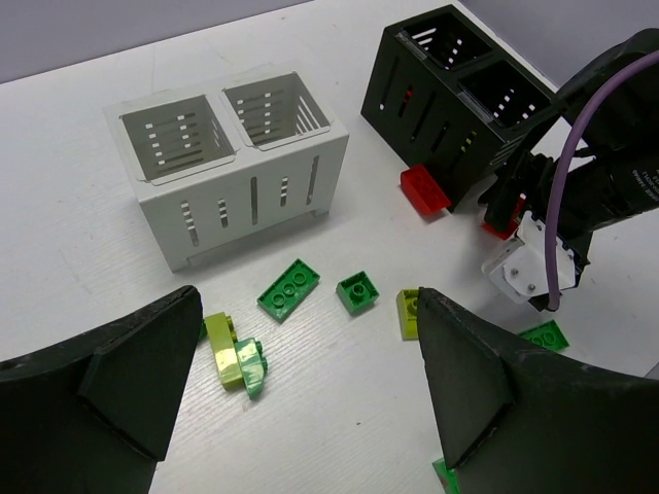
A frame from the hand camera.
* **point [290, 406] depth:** 0.38 metres
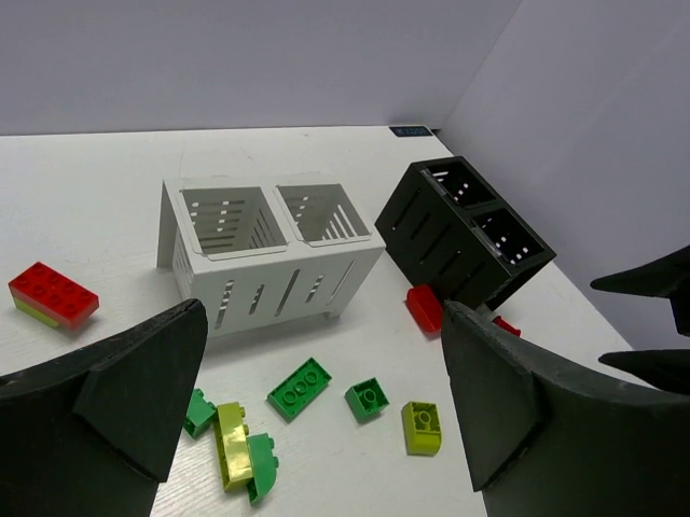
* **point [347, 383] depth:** 0.46 metres
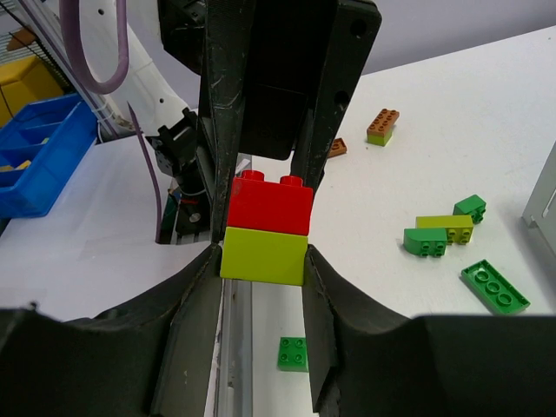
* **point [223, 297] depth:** 0.46 metres
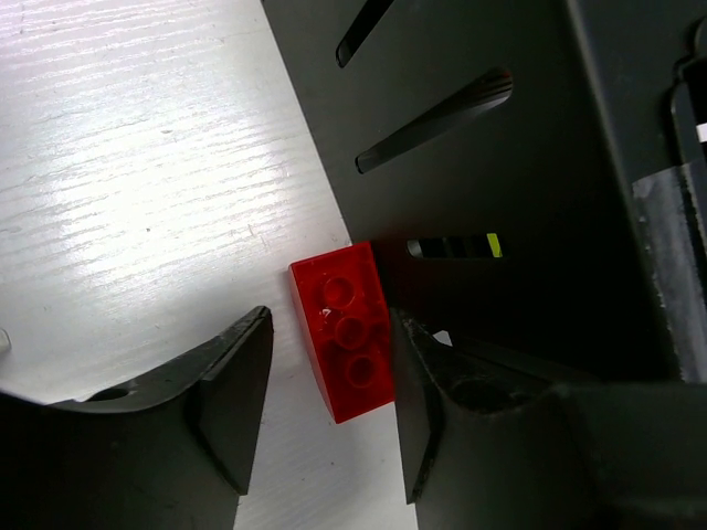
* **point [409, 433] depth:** 0.10 metres
